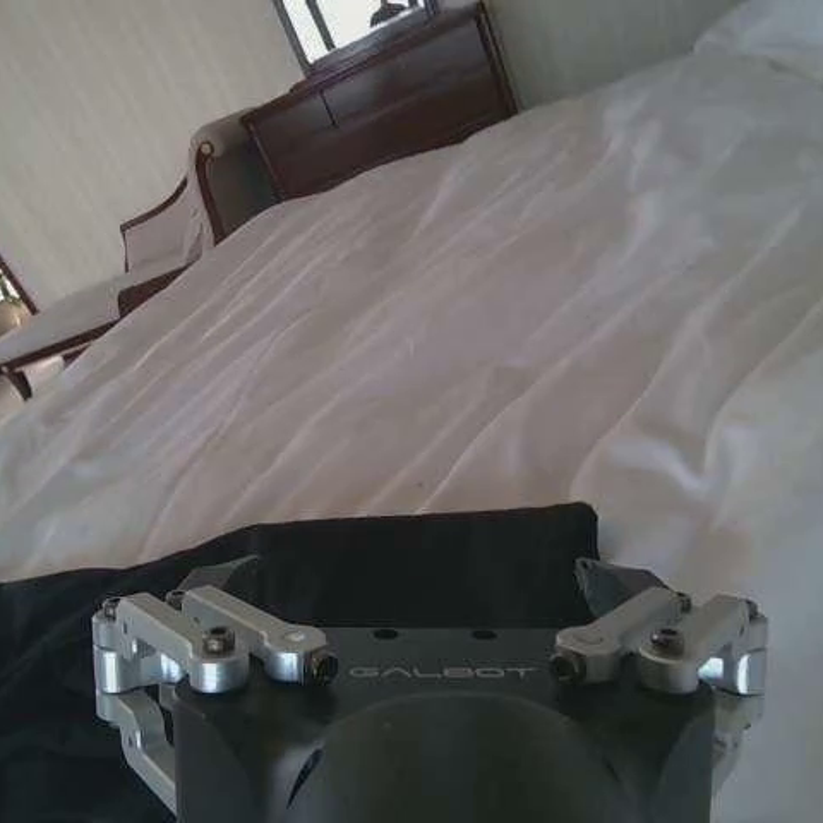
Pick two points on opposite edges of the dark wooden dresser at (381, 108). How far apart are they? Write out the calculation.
True span ~ 112.5 cm
Endpoints: (266, 164), (497, 54)
Apparent span = sqrt((497 - 266)**2 + (164 - 54)**2) = 256 px
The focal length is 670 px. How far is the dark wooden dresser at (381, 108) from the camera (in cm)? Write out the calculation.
Distance = focal length * true span / apparent span = 670 * 112.5 / 256 = 294.4 cm
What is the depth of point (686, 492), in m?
0.318
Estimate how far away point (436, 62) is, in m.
2.759
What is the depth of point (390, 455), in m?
0.460
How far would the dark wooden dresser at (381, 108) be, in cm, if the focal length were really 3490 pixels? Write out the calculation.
Distance = focal length * true span / apparent span = 3490 * 112.5 / 256 = 1533.7 cm
